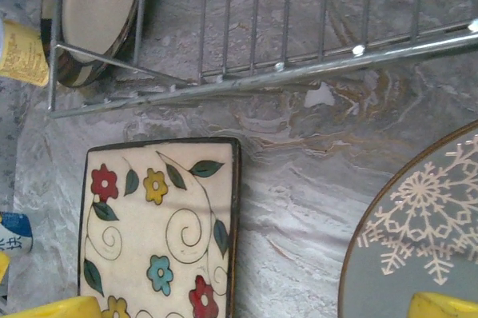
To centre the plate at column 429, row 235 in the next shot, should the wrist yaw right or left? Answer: right
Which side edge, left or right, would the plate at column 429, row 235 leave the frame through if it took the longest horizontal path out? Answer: left
